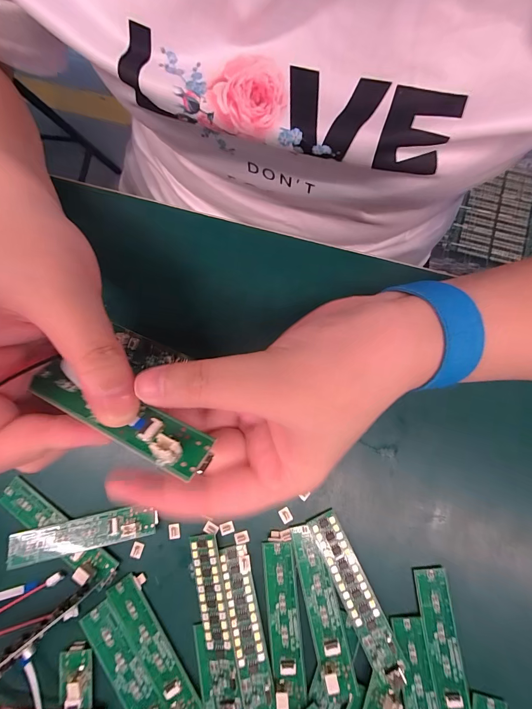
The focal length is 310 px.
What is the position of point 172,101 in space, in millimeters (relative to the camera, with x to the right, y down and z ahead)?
(-46, -124, 153)

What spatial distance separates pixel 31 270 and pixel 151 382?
0.185 ft

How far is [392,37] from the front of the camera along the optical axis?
5.05 inches

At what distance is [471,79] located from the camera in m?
0.130

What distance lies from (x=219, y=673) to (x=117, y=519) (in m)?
0.097

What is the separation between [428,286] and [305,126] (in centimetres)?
9.4

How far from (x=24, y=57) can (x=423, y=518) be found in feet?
1.284

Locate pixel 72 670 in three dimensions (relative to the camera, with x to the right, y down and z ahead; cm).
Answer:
(-10.6, 17.2, 17.0)

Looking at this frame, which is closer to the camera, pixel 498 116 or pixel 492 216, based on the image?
pixel 498 116

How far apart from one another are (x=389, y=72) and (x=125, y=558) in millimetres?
281

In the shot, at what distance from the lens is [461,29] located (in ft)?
0.404

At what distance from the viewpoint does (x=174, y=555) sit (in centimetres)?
18.3

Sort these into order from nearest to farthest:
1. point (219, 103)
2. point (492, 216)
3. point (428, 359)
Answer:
point (428, 359), point (219, 103), point (492, 216)

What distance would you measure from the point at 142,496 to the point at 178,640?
0.117 meters

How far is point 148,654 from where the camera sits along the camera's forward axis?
0.171m

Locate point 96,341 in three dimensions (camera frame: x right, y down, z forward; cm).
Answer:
(-6.2, -0.5, 11.4)

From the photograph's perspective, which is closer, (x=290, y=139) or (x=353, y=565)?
(x=290, y=139)

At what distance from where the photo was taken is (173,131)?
0.186m

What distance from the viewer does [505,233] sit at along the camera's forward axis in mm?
575

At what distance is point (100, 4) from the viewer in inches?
5.69

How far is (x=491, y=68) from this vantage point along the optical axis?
0.415 feet

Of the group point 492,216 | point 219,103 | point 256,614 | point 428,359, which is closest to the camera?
point 428,359
